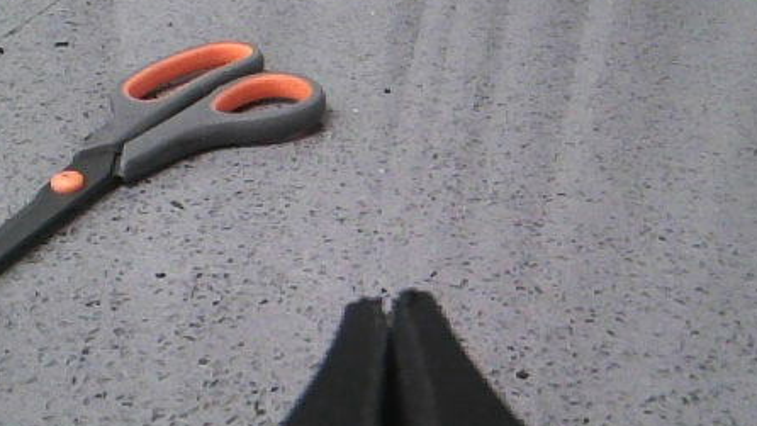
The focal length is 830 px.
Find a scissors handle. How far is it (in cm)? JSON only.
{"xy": [223, 117], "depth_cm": 31.3}
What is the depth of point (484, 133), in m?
0.343
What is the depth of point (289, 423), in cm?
8.1
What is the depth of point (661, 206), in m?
0.300
